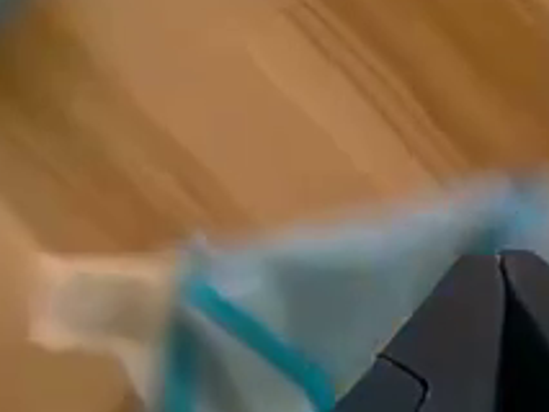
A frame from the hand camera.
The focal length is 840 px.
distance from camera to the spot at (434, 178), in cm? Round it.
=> Around 26 cm.
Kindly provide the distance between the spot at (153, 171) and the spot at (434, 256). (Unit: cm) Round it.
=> That's roughly 10 cm.
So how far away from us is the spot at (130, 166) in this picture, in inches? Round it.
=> Approximately 11 in.
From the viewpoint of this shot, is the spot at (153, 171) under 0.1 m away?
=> No
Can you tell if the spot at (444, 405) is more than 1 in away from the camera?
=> Yes
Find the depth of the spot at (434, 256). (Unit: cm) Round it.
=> 25 cm from the camera.
